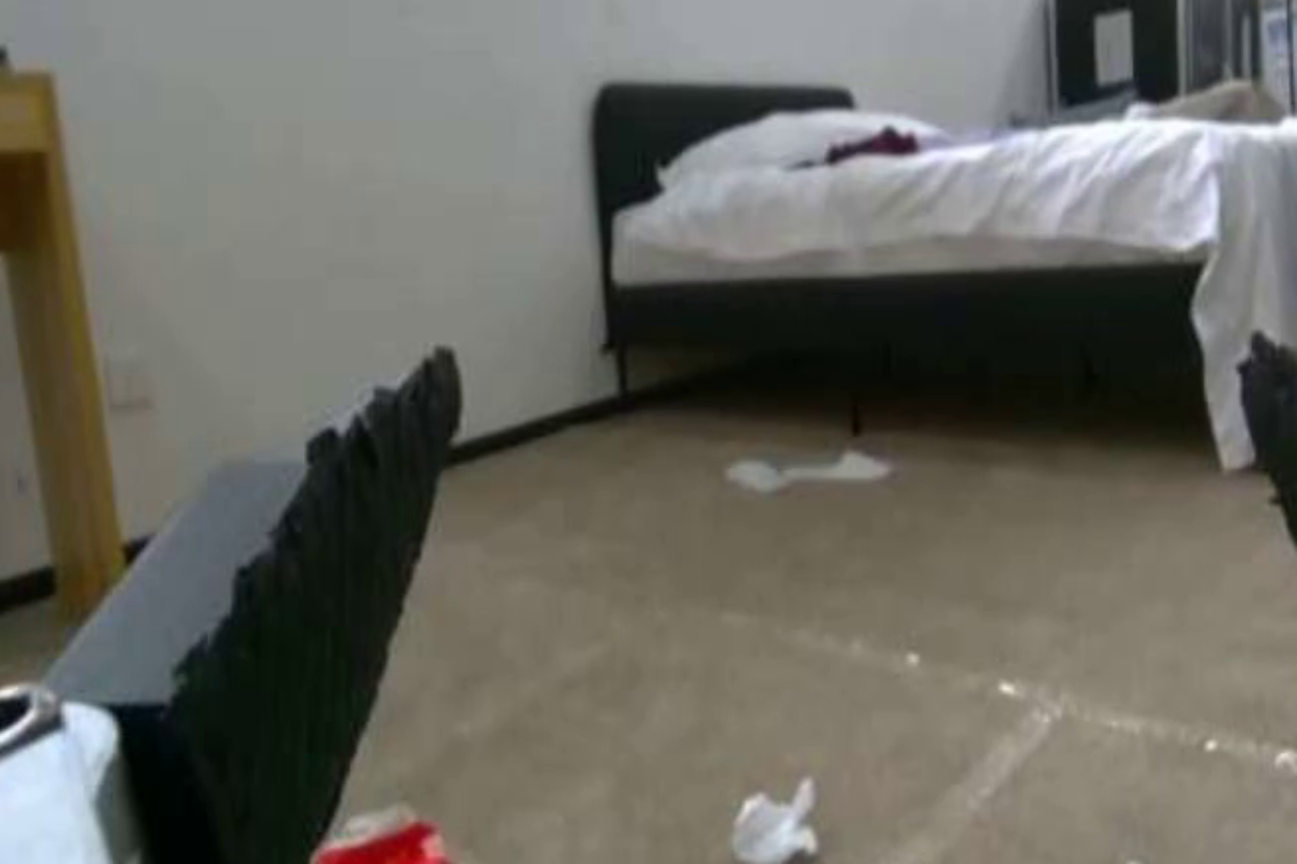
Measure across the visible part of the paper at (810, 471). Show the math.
Real size ≈ 38.3 cm
Edges: (730, 479), (888, 465)
Size in the image = √((888 − 730)² + (479 − 465)²) = 159 px
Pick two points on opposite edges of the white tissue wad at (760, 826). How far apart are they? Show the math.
Real size ≈ 7.6 cm
Edges: (735, 828), (808, 823)
Size in the image = √((808 − 735)² + (828 − 823)²) = 73 px
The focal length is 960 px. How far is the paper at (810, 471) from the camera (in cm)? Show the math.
Distance from the camera = focal length × real size / size in the image = 960 × 38.3 / 159 = 231.2 cm
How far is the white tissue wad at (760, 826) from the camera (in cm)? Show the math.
Distance from the camera = focal length × real size / size in the image = 960 × 7.6 / 73 = 99.9 cm
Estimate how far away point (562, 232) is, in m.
3.100
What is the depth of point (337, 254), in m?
2.550
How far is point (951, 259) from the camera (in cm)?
239.4
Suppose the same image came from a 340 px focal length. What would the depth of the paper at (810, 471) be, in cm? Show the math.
Distance from the camera = focal length × real size / size in the image = 340 × 38.3 / 159 = 81.9 cm
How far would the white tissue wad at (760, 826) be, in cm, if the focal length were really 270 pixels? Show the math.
Distance from the camera = focal length × real size / size in the image = 270 × 7.6 / 73 = 28.1 cm
